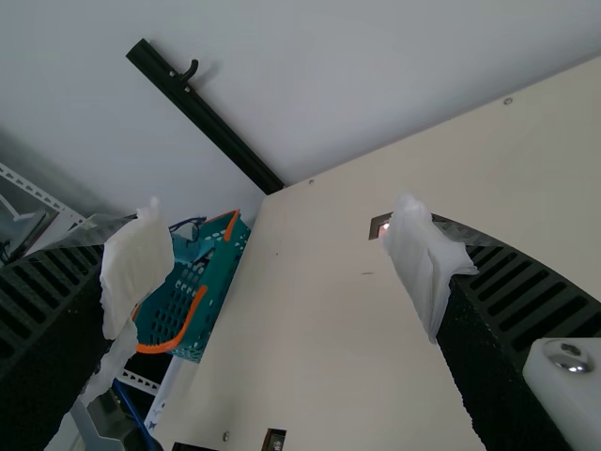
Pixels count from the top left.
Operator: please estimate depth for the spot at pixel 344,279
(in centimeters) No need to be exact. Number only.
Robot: 63
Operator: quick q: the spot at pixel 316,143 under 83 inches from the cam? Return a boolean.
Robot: True
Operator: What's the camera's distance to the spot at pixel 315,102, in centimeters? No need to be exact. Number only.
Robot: 80
